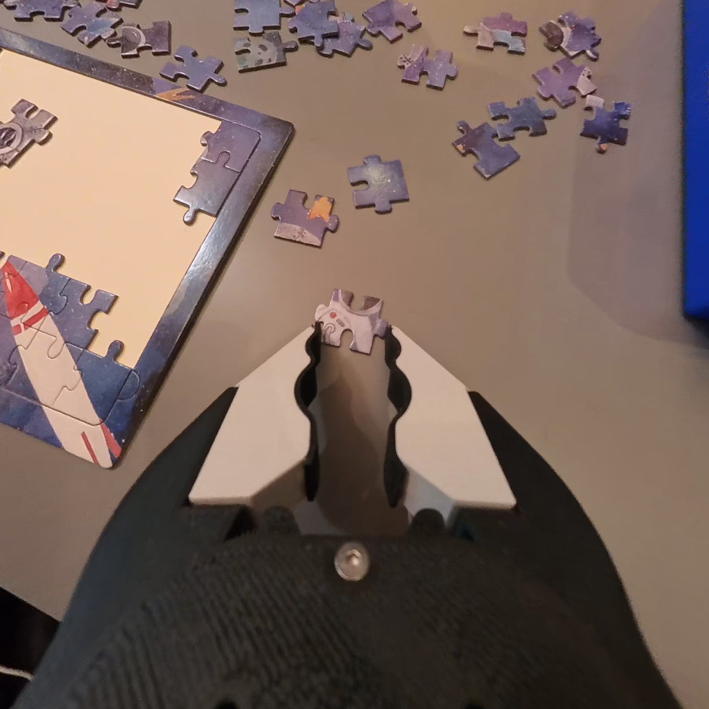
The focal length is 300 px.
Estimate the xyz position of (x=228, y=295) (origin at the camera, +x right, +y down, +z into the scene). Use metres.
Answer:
(-0.068, -0.032, 0.161)

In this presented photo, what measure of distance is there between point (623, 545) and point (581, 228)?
0.531ft

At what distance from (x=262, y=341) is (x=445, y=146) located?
161 mm

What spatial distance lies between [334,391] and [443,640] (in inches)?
4.42

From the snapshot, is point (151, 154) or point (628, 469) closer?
point (628, 469)

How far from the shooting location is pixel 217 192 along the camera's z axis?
0.567 feet

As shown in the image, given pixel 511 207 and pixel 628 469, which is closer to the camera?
pixel 628 469

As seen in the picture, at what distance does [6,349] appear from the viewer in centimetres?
15.3

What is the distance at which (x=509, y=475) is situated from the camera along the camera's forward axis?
0.222 ft

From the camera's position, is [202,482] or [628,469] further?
[628,469]

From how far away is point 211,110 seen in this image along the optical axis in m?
0.19

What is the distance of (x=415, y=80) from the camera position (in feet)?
0.63

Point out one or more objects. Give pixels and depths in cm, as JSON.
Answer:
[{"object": "puzzle tray", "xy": [237, 215], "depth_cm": 17.0}, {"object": "grey worktop", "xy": [499, 345], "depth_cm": 15.5}]

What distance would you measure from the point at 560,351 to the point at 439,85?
0.18 meters

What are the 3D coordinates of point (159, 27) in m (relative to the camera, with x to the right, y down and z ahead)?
(-0.131, -0.220, 0.200)

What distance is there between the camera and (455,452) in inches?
2.87

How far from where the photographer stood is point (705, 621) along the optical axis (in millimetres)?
127

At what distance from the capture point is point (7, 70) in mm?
192
